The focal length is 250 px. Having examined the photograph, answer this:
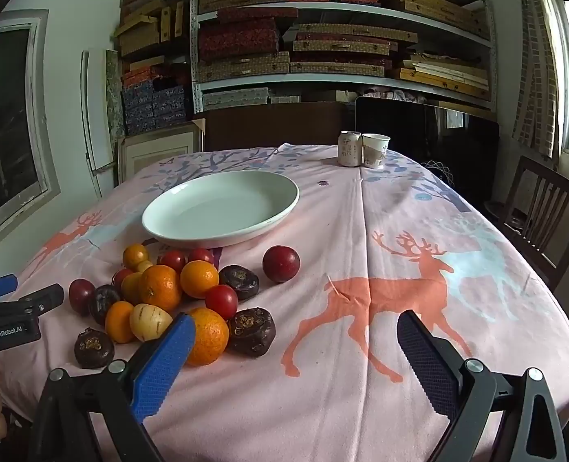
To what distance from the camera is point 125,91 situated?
4.278 ft

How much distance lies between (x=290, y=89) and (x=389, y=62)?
628mm

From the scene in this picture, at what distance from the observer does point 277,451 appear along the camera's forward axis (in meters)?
0.105

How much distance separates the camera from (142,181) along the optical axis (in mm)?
618

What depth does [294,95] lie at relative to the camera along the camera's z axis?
1.356 metres

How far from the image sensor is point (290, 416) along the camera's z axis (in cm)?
12.9

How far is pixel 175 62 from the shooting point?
1551mm

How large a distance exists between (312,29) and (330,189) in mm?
1239

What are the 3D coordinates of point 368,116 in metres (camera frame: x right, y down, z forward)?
(0.432, -0.608, 1.176)

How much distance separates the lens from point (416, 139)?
3.875 ft

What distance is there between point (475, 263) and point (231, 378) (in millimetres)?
311

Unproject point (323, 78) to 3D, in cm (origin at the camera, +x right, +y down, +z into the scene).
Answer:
(20.6, -85.4, 119.9)

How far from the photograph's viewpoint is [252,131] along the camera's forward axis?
1351 millimetres

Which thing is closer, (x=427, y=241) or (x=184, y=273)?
(x=184, y=273)

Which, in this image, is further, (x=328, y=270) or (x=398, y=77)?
(x=398, y=77)

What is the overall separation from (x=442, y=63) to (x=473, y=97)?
0.960 feet

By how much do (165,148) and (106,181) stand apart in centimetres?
50.4

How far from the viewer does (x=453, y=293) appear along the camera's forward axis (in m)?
0.220

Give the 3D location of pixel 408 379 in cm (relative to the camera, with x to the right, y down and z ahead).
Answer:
(9.0, 10.8, 14.3)

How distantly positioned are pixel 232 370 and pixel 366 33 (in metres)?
1.633

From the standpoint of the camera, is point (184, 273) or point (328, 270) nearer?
point (184, 273)

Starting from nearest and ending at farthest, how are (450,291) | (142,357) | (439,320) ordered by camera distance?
(142,357) → (439,320) → (450,291)

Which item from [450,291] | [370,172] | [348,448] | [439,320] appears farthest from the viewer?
[370,172]
